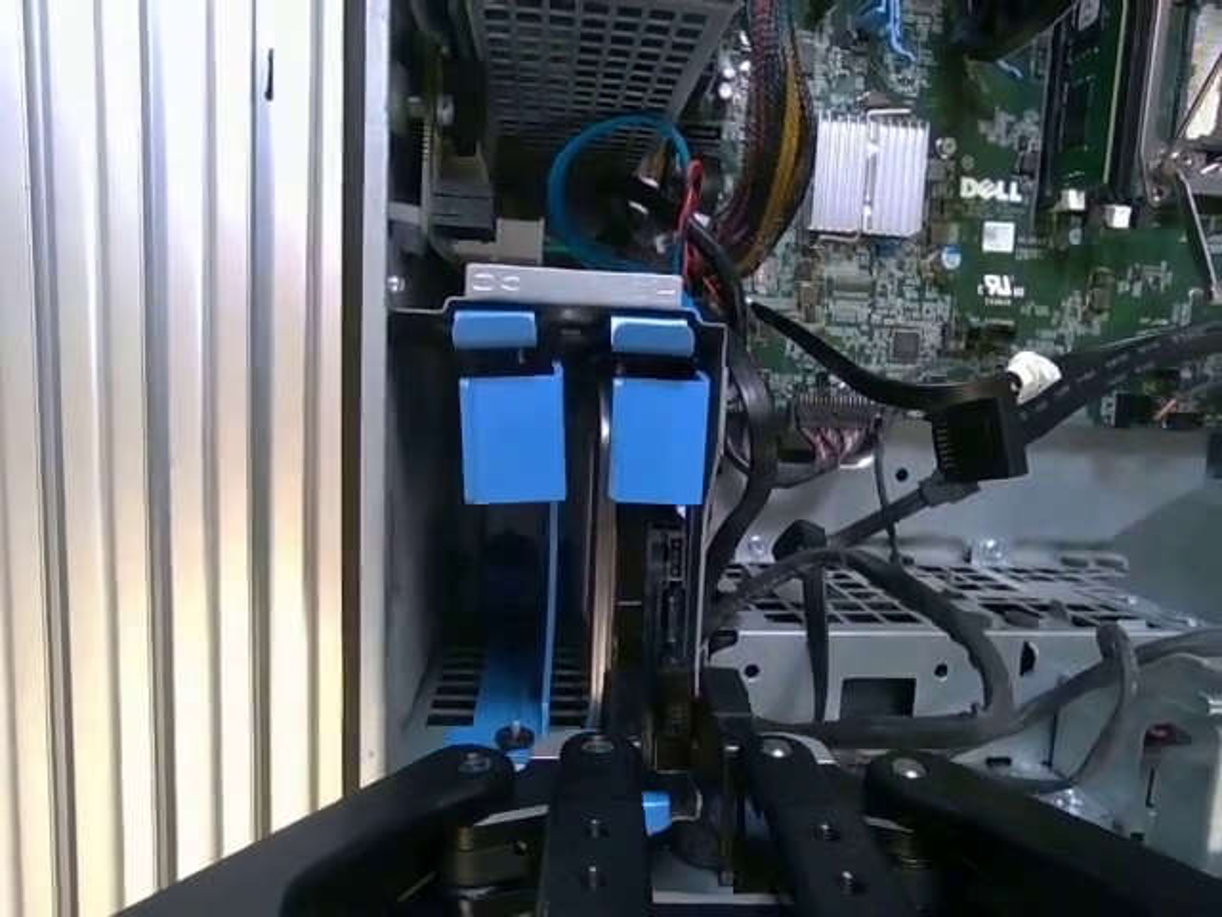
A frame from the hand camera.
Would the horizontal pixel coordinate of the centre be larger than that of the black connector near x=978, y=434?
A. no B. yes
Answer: A.
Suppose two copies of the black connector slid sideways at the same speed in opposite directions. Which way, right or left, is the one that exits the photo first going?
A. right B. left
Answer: A.
